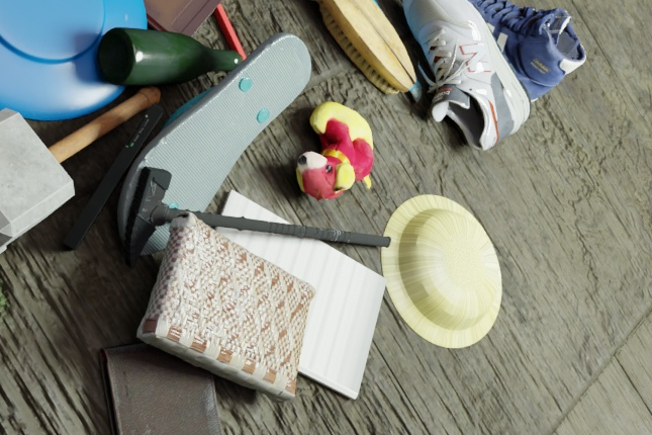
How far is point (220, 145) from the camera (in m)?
0.883
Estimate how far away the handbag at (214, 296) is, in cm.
87.3
